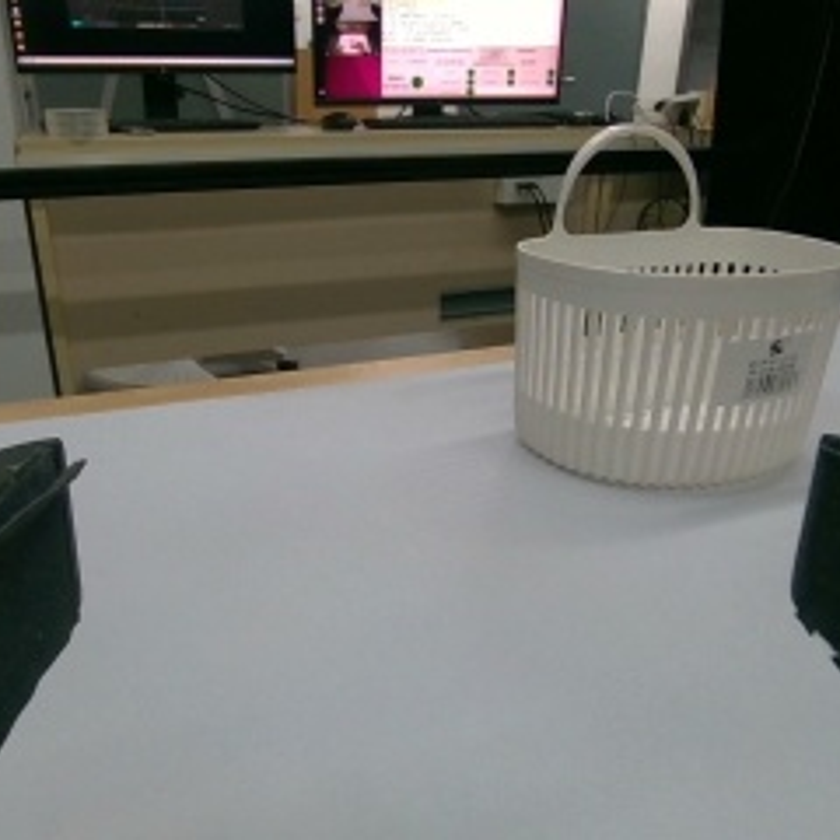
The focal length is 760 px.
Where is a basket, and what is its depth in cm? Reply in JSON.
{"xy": [680, 351], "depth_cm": 32.0}
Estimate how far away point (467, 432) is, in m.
0.416
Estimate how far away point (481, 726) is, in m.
0.216
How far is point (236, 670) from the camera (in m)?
0.239
